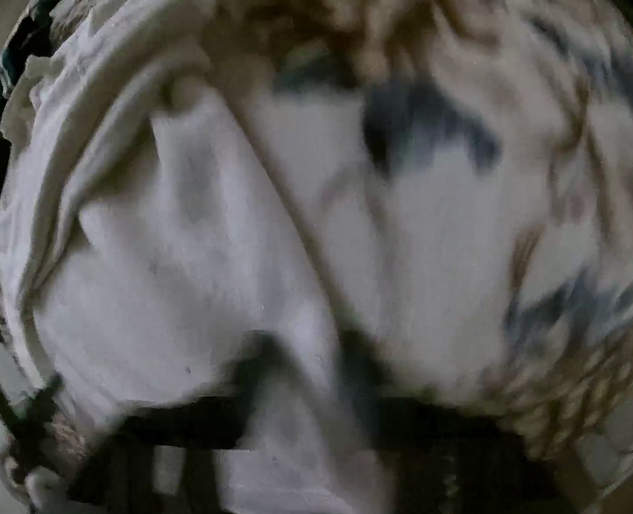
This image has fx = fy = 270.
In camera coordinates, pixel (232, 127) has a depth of 12.1 centimetres.
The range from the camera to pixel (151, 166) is 13.5 centimetres.
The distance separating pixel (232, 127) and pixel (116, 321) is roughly 15.1 centimetres.
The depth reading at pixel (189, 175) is 13.0 centimetres.
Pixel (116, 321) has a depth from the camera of 14.9 centimetres.
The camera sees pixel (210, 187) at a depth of 13.0 centimetres.
